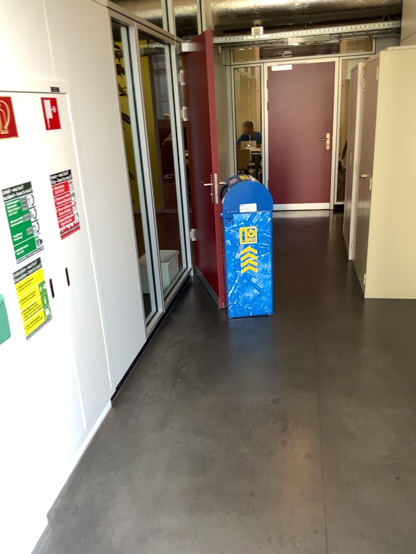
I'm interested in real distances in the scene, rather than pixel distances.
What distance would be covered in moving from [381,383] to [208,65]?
245 cm

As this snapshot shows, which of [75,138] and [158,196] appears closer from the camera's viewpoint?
[75,138]

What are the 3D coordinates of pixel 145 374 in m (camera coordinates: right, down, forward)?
(-0.40, 0.66, 2.94)

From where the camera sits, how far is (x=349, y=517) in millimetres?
1844

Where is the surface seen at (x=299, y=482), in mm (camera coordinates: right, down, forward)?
(404, 932, 2021)

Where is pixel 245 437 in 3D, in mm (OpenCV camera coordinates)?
(191, 842, 2324)

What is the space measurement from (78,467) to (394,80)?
126 inches

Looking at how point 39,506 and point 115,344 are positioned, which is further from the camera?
point 115,344

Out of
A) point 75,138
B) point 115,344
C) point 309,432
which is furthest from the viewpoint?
point 115,344

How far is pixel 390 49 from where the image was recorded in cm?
328

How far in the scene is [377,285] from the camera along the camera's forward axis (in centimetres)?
379

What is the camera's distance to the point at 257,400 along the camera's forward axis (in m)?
2.61

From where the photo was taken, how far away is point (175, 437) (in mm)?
2357

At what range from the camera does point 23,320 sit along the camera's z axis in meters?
1.73

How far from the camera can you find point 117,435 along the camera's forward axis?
7.84ft

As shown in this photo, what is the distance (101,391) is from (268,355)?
1.14 m

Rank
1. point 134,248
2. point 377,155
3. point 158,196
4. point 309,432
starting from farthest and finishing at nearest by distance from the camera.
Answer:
point 158,196
point 377,155
point 134,248
point 309,432

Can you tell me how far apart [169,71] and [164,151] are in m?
0.68

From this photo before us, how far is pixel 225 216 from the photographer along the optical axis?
346cm

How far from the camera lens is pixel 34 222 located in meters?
1.81

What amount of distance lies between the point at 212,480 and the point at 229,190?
2.04 m

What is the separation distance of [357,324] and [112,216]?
6.41 ft

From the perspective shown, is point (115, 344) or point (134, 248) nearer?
point (115, 344)
